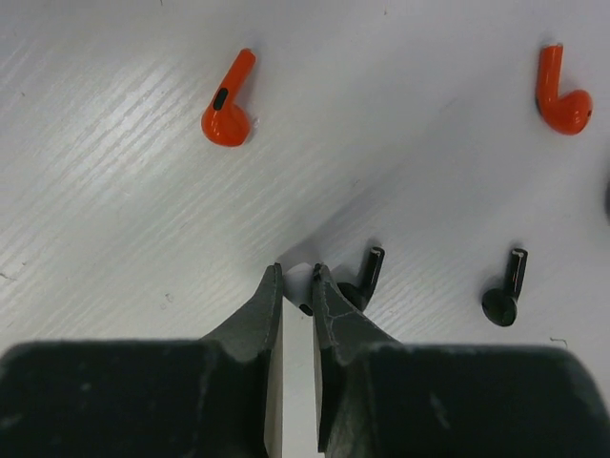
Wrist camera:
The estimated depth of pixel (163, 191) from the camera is 14 centimeters.
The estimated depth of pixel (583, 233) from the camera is 15 centimeters.
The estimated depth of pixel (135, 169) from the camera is 14 centimeters.
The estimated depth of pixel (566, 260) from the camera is 16 centimeters.
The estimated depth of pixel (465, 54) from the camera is 13 centimeters.
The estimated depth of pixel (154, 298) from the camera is 16 centimeters.
